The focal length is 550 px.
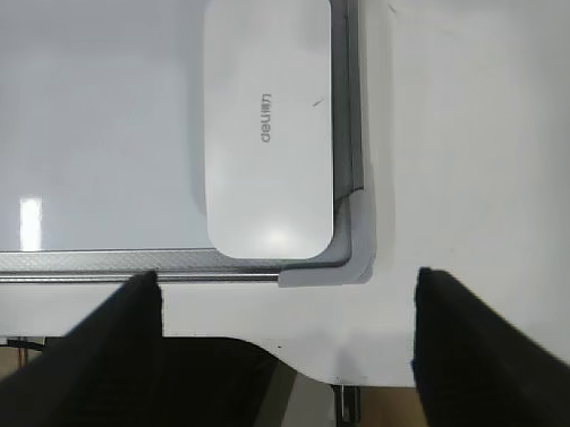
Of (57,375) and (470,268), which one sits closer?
(57,375)

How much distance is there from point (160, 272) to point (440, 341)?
0.22 meters

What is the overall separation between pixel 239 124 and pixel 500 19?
144 mm

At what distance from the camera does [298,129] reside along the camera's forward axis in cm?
25.6

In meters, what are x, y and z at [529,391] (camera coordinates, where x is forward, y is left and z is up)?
(0.076, -0.033, -0.024)

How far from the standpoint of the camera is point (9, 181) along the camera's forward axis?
312 mm

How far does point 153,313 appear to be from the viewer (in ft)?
0.37

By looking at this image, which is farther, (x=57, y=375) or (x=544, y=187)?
(x=544, y=187)

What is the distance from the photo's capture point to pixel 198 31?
0.29 metres

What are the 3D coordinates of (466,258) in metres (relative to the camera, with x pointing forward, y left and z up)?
(0.289, -0.094, -0.023)

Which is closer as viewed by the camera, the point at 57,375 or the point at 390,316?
the point at 57,375

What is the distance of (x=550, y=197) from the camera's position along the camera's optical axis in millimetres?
282

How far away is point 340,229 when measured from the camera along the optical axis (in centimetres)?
28.1

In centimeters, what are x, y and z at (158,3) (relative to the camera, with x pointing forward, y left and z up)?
(29.6, 6.8, 11.3)

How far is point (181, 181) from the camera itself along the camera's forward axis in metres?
0.30

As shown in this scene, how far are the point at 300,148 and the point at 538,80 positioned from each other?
0.422 feet

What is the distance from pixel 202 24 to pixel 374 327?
0.609ft

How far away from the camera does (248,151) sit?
0.26 metres

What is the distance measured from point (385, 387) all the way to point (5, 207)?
0.757ft

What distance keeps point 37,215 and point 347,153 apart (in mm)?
173

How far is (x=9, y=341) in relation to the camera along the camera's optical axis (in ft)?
1.09
